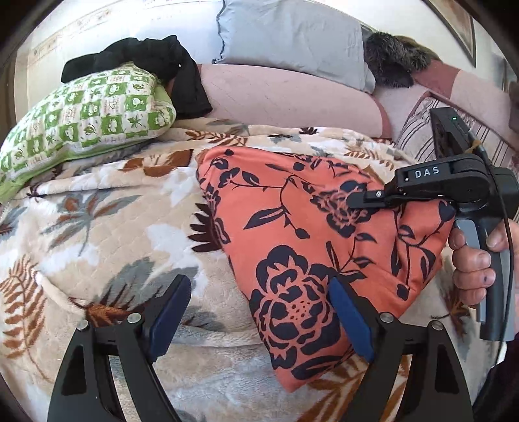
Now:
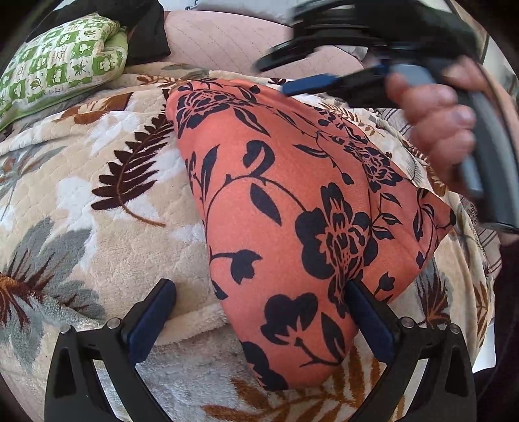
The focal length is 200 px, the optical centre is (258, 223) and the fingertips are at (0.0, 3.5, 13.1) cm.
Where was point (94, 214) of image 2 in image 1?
[197, 255]
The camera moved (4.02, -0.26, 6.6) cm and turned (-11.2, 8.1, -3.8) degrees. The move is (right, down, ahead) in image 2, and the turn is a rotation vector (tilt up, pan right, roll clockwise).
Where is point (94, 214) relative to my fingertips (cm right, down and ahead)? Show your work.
Same point in image 1: (197, 255)
Lens distortion: too large to triangulate
Depth by eye ≈ 11.7 cm
Right of the camera ≈ -12.9 cm
Down from the camera ≈ -0.7 cm
From the fingertips = (right, down, depth) - fingertips = (-12.9, -0.7, 11.7) - (0.0, 3.5, 13.1) = (-12.9, -4.2, -1.4) cm
Between the fingers? no
